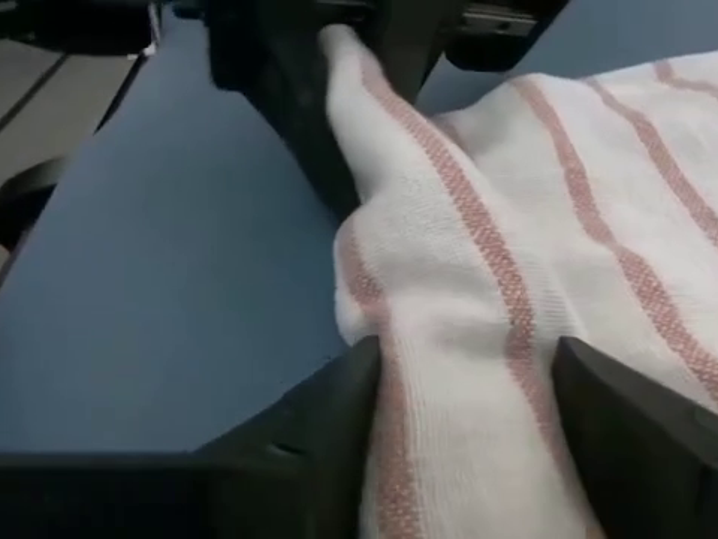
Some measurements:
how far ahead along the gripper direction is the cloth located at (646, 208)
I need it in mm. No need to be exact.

approximately 55mm

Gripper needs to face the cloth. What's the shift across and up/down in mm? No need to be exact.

right 59mm, then up 20mm

